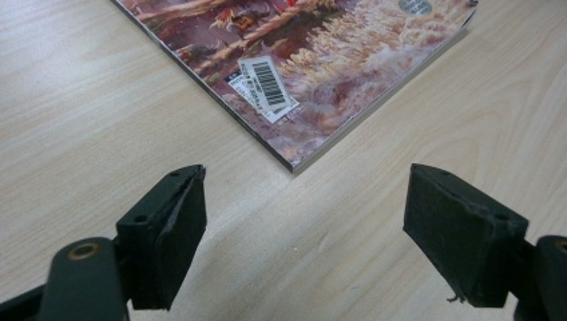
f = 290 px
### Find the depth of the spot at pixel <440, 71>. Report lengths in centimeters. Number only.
18.6

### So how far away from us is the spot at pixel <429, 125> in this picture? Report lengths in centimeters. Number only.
16.3

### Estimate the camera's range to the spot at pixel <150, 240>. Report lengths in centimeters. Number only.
6.0

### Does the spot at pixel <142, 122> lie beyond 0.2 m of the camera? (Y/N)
N

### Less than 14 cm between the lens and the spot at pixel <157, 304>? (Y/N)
Y

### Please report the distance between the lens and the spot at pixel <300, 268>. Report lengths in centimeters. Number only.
11.9

